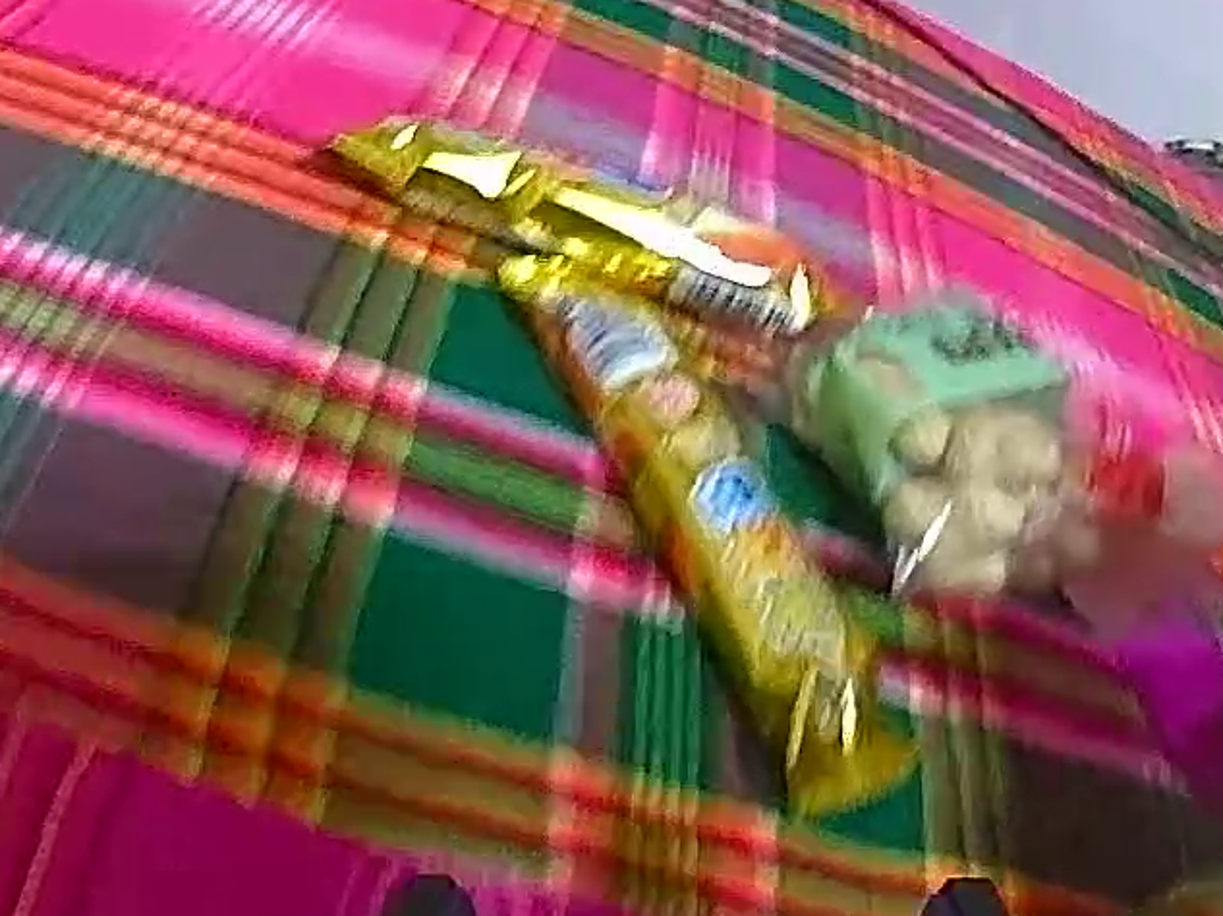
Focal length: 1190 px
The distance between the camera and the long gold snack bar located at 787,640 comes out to 8.0 in.
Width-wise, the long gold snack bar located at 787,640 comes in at 0.9 in.
